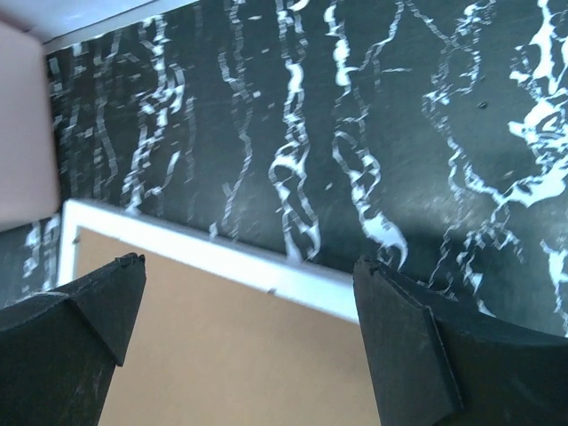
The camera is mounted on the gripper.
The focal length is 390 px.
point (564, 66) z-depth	19.1 cm
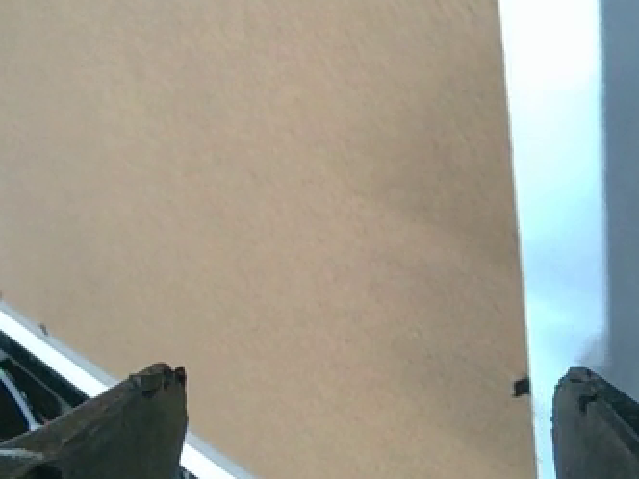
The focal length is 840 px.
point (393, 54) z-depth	16.2 cm
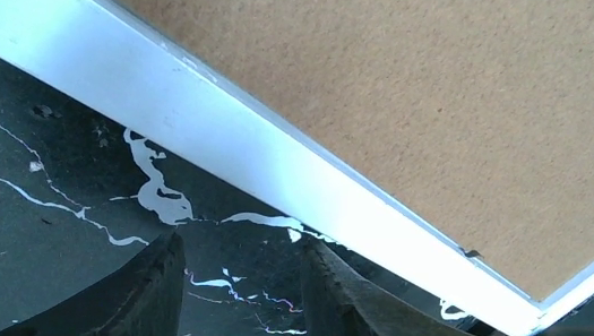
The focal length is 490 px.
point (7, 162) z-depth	11.2 cm
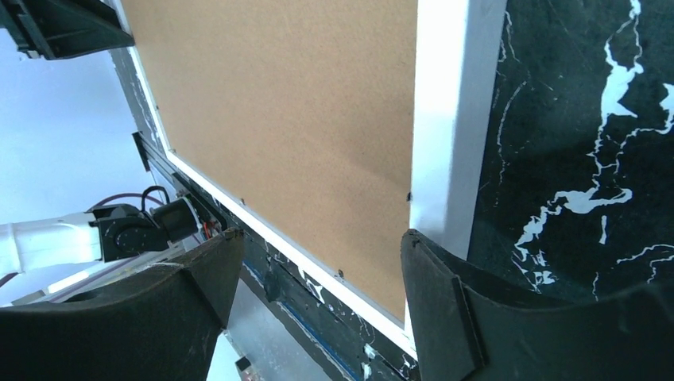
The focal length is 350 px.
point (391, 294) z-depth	20.5 cm
